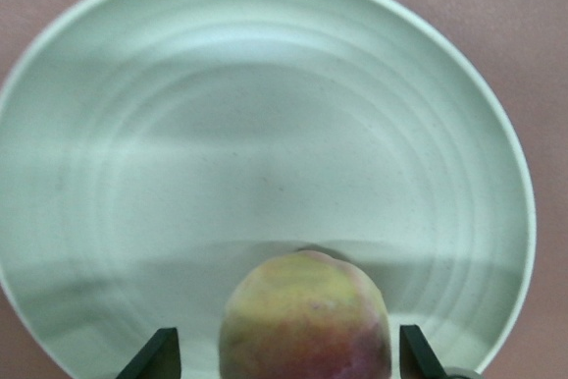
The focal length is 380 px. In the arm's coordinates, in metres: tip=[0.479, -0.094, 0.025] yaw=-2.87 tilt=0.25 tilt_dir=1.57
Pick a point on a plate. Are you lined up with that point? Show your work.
Plate: at (203, 126)
Spot straight below the gripper: (291, 347)
Offset right in the picture ≈ -0.035 m
Offset up in the picture ≈ 0.092 m
Picture right, in the arm's axes = (cos(yaw), sin(yaw)) = (cos(-2.87), sin(-2.87)) = (-0.963, -0.268)
Picture up, in the arm's axes = (-sin(yaw), cos(yaw)) = (0.268, -0.963)
Move = offset right × picture right + offset up × picture up = -0.035 × (-0.963, -0.268) + 0.092 × (0.268, -0.963) = (0.058, -0.079) m
Target = tip + move = (0.479, -0.094) + (0.058, -0.079) = (0.537, -0.173) m
Distance to move = √(0.058² + (-0.079)²) = 0.098 m
Lined up (within 0.02 m)? 0.098 ≥ 0.02, so no
